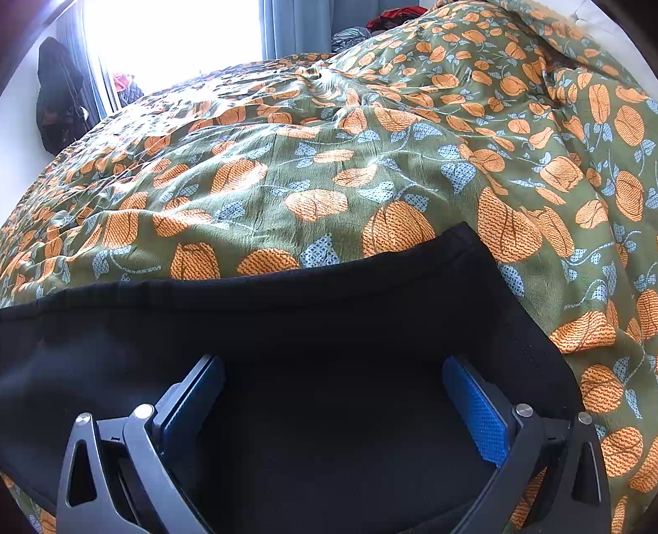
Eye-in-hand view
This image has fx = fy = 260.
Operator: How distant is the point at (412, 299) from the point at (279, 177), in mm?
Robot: roughly 122 mm
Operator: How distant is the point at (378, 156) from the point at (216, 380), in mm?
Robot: roughly 169 mm
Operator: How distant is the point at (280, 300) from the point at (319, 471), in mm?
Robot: roughly 72 mm
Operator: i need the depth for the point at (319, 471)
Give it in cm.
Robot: The camera is 7.6 cm from the point at (319, 471).
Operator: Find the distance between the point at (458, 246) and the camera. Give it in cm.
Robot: Maybe 10.8 cm.
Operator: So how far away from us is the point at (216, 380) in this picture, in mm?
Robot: The depth is 93 mm.
